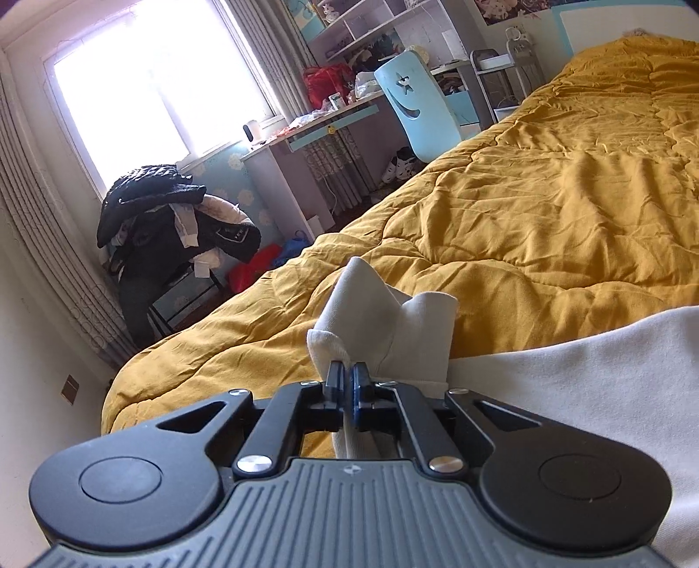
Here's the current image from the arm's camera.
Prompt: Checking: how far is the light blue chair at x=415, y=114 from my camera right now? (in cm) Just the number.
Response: 97.0

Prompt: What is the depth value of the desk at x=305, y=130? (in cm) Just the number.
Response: 165.8

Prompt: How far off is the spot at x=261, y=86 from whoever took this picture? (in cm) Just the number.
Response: 198.0

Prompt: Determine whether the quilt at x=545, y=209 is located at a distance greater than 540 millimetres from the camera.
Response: No.

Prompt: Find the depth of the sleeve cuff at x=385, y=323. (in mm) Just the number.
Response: 162

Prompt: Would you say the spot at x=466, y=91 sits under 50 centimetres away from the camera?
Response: No.

